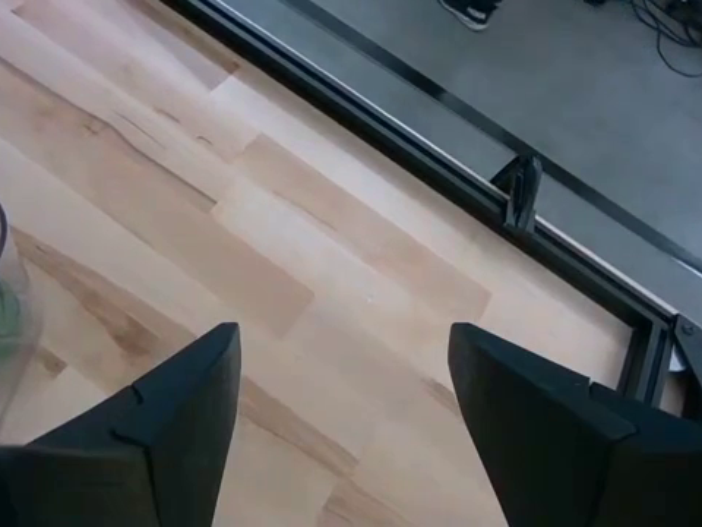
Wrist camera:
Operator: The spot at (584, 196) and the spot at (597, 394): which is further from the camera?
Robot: The spot at (584, 196).
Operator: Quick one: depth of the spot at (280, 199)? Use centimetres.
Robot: About 35.6 centimeters.
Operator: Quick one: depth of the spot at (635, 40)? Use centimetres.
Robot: About 226.3 centimeters.
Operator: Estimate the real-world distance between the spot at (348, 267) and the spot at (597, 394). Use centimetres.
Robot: About 27.9 centimeters.
